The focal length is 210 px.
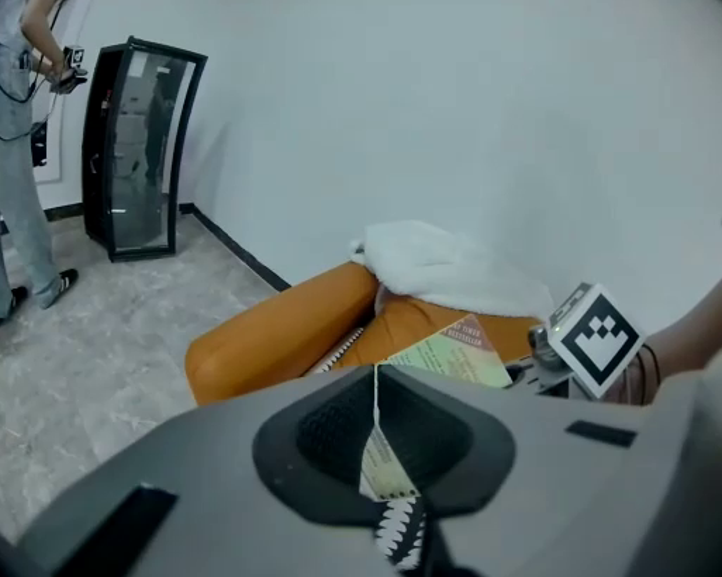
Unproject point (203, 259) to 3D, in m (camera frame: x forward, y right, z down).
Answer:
(1.077, -0.920, -0.148)

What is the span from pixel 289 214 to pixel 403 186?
54.6cm

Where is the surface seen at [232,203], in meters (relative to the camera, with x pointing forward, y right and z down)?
(1.089, -0.763, -0.486)

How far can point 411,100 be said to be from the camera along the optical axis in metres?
0.53

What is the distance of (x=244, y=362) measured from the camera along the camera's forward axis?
246mm

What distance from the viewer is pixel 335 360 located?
46.9 centimetres

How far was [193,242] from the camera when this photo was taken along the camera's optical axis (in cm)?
113.8

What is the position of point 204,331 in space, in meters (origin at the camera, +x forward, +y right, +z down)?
(0.770, -0.640, 0.189)

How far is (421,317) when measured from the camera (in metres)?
0.47

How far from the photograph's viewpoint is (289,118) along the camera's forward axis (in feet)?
2.43

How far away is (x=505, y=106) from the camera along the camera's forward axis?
0.41 meters

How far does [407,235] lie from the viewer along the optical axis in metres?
0.54

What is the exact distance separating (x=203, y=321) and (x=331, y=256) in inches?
24.55

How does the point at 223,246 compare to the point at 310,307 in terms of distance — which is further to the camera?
the point at 223,246

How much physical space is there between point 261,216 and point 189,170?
36.29 inches

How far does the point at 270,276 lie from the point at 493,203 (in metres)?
1.09

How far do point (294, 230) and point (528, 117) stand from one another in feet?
3.24

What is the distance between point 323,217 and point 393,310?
539mm

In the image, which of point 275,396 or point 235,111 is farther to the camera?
point 235,111

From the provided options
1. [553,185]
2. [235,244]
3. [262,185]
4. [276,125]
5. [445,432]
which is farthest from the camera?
[235,244]

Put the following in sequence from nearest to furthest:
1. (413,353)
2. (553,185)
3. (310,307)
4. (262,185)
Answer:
(413,353) → (310,307) → (553,185) → (262,185)

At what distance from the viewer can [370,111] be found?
59.5 centimetres

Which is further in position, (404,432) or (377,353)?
(377,353)
